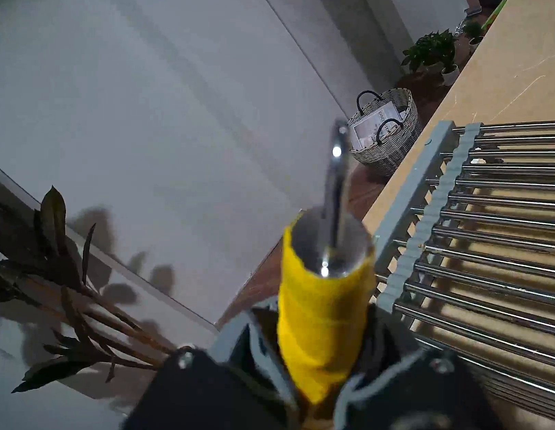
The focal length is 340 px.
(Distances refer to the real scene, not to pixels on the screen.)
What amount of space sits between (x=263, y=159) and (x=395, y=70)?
1.28 m

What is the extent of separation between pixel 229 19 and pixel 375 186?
1.05m

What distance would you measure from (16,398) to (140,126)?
1.30m

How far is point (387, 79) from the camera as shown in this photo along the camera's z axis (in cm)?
216.6

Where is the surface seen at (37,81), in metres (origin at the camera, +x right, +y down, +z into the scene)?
(-0.946, -0.509, 1.223)

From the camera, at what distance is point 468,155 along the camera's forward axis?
0.26 meters

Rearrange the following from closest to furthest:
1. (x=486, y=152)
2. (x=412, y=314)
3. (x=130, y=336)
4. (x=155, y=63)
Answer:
(x=412, y=314) → (x=486, y=152) → (x=130, y=336) → (x=155, y=63)

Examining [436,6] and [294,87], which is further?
[436,6]

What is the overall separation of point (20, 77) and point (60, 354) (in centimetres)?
103.0

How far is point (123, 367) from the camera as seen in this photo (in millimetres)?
1363

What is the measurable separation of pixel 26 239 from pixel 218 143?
2.916 feet

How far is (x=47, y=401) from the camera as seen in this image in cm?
136.8

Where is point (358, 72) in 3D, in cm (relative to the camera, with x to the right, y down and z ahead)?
(50.2, -91.1, 202.4)

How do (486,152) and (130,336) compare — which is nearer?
(486,152)

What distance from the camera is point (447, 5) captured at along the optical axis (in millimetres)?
2109

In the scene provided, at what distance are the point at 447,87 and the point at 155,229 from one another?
1.78 metres

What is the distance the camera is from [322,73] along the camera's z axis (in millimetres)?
1887

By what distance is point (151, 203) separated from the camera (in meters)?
1.53

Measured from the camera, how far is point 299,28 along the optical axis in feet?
5.80

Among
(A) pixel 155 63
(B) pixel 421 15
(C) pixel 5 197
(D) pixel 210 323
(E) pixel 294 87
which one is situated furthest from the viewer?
(B) pixel 421 15

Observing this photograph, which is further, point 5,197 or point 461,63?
point 461,63

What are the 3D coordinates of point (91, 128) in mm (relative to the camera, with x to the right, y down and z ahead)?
(-768, -348, 1360)

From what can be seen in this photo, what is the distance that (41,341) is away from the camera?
1199 mm
